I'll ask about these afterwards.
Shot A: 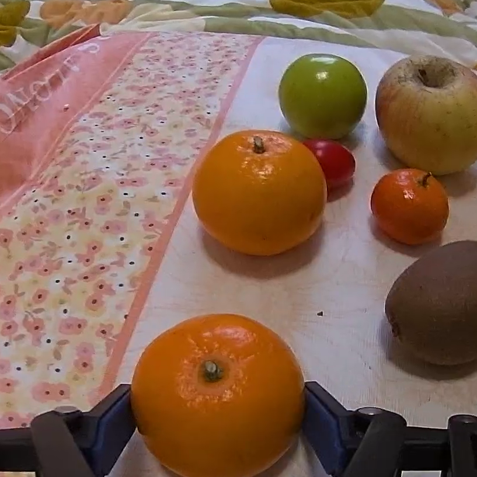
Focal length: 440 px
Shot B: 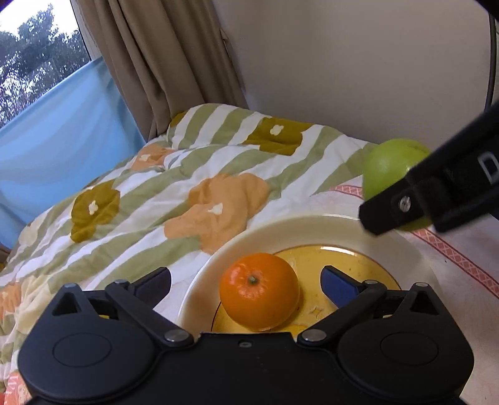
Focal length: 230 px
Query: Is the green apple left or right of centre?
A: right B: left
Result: A
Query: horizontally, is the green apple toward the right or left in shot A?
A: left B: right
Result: B
